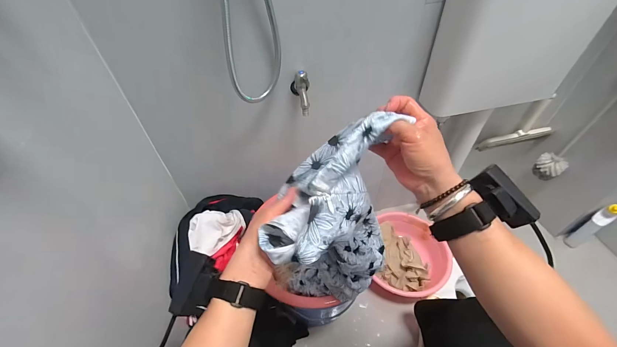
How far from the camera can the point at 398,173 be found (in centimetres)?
34.0

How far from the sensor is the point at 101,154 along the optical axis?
1.495 feet

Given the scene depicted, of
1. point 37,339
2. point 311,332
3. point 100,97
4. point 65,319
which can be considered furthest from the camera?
point 311,332

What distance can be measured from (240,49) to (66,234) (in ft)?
1.458

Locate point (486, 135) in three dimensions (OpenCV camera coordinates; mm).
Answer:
(644, -137, 1013)

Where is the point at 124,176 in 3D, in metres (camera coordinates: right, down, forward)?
(-0.328, 0.006, 0.498)

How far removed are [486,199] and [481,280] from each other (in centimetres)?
8.5

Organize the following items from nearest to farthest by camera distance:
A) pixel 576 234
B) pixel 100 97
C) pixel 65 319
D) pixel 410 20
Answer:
pixel 65 319 < pixel 100 97 < pixel 410 20 < pixel 576 234

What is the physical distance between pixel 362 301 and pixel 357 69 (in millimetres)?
708

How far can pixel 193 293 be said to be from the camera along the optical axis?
31.7cm

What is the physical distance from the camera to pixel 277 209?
38.8 centimetres

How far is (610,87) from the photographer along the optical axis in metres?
0.790

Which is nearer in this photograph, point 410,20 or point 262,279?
point 262,279

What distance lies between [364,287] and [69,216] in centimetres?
52.5

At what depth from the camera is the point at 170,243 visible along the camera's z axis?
0.656 m

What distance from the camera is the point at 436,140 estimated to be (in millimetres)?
308

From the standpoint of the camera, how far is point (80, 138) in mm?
420

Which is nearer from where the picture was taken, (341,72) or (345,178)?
(345,178)

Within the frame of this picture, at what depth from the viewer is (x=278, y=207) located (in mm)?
389

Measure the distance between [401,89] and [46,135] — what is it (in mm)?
710

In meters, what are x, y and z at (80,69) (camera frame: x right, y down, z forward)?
(-0.362, -0.165, 0.446)

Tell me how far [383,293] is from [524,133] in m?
0.706

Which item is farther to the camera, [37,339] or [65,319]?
[65,319]
